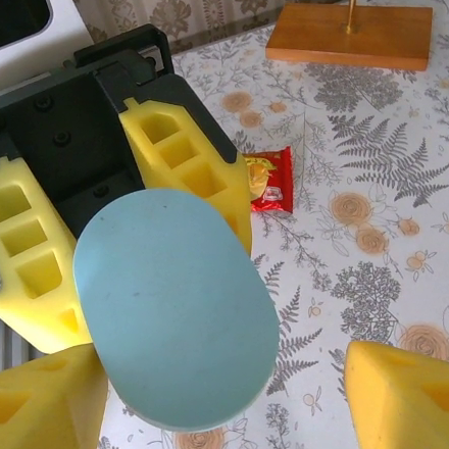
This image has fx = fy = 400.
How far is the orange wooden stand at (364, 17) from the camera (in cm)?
56.1
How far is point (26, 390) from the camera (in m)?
0.070
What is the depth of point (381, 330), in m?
0.334
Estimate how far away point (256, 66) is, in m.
0.564
